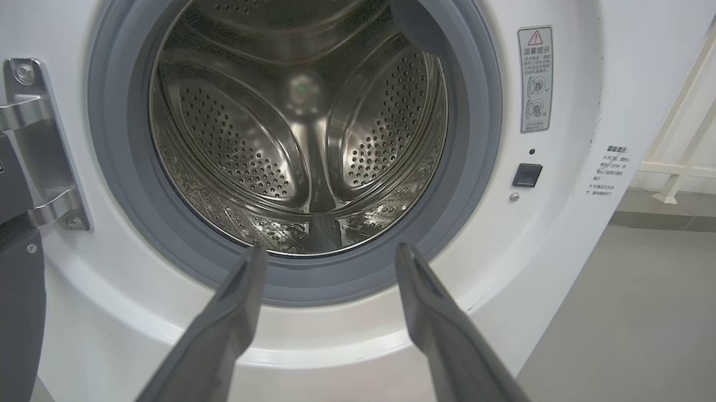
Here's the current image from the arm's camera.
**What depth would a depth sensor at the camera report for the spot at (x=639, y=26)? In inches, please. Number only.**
8.9

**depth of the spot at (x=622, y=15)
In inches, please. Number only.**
8.8

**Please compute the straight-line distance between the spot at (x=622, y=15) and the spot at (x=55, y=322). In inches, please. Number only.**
21.2

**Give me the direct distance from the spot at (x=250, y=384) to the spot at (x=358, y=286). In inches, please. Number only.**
8.3

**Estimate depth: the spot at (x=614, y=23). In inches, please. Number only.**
8.9

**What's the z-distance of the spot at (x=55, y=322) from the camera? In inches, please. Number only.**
11.4

